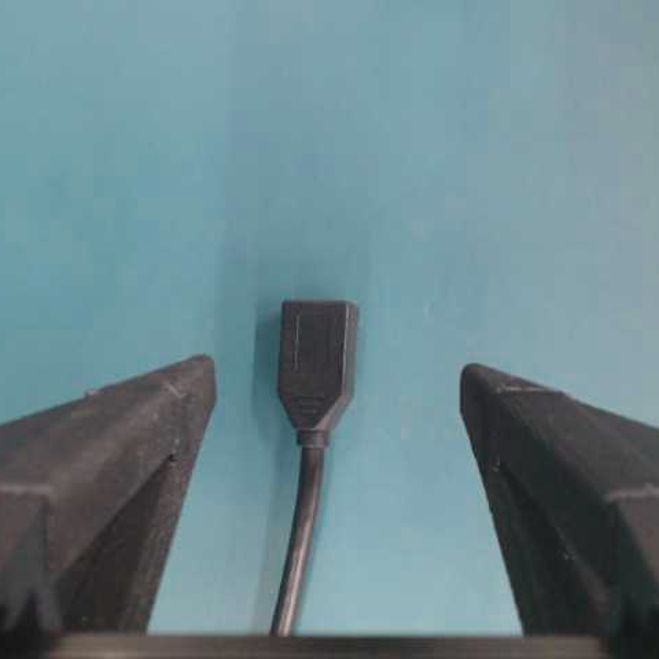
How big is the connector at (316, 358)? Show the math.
Actual size ≈ 3.5 cm
Edges: (312, 445), (320, 301)
Size in pixels = √((320 − 312)² + (445 − 301)²) = 144 px
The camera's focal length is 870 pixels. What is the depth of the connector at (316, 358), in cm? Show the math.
Depth = focal length × actual size ÷ size in pixels = 870 × 3.5 ÷ 144 = 21.1 cm
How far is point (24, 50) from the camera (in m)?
0.228
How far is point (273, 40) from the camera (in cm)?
22.6
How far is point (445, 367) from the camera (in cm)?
21.9
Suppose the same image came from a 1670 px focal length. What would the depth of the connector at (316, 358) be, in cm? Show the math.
Depth = focal length × actual size ÷ size in pixels = 1670 × 3.5 ÷ 144 = 40.6 cm
